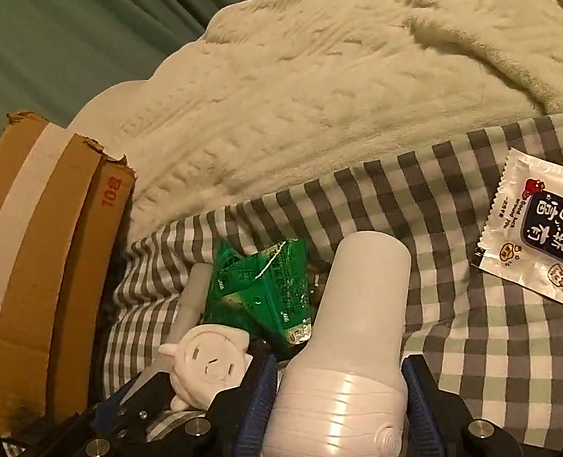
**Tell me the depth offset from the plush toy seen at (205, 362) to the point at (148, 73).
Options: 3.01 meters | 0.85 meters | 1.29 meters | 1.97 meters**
1.29 meters

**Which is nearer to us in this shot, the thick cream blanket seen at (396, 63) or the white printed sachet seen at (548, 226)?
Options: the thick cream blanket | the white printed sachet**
the white printed sachet

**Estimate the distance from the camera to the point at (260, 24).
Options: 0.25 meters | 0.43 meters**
0.43 meters

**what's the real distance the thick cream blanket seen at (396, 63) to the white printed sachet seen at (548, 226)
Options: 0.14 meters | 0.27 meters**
0.14 meters

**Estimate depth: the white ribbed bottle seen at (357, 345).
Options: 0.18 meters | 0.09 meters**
0.09 meters

